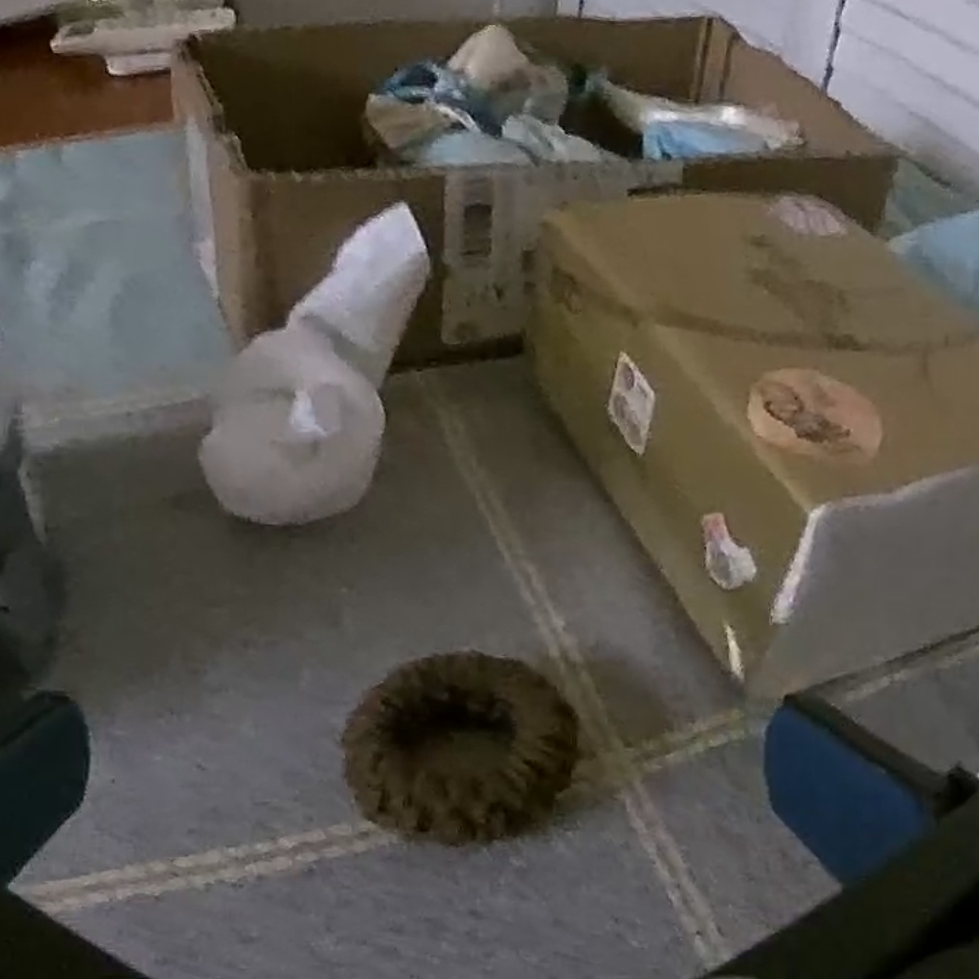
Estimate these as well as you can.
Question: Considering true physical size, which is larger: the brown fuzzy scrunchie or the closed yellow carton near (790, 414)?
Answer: closed yellow carton

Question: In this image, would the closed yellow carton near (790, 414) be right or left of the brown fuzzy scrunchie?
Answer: right

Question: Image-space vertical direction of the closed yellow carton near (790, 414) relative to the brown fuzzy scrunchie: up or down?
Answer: up

